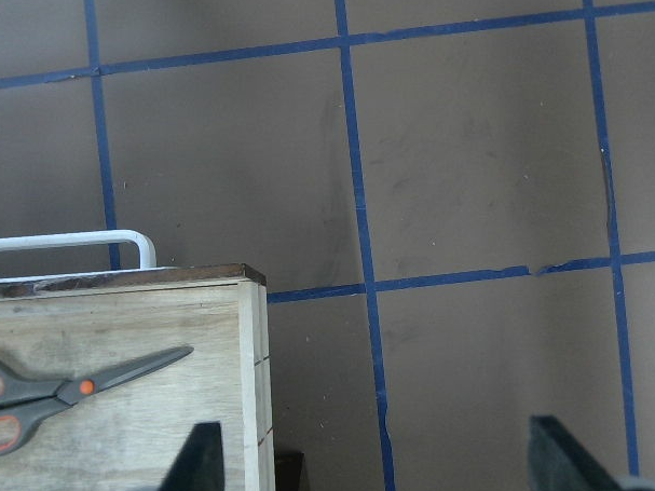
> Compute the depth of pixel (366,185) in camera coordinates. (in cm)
48.1 centimetres
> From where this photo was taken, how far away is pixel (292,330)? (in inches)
19.1 inches
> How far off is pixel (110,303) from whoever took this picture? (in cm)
35.9 centimetres
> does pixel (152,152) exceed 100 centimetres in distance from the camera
No
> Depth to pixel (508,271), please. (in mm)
479 millimetres
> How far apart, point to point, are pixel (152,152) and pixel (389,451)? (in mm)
368 millimetres
